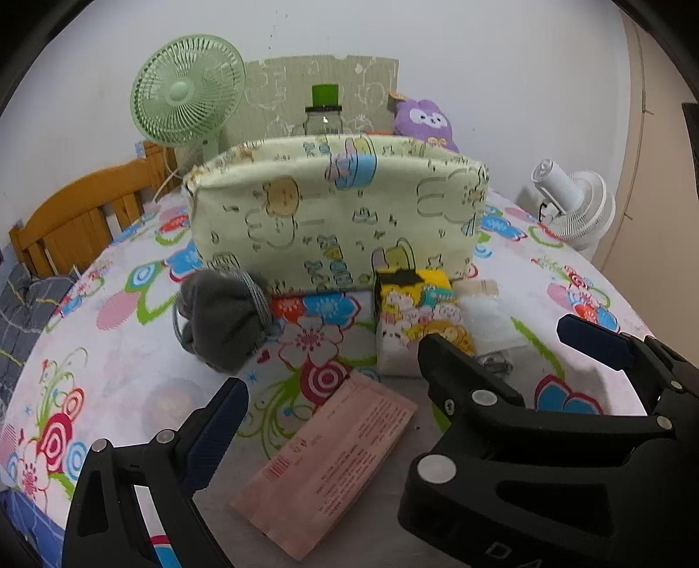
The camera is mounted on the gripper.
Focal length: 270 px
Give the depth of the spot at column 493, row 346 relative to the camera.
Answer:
About 13.3 centimeters
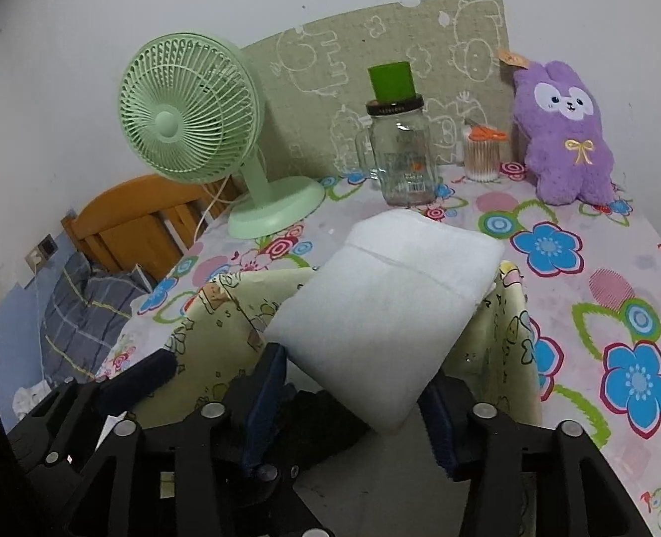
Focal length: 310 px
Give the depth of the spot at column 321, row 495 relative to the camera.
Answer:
About 15.3 centimeters
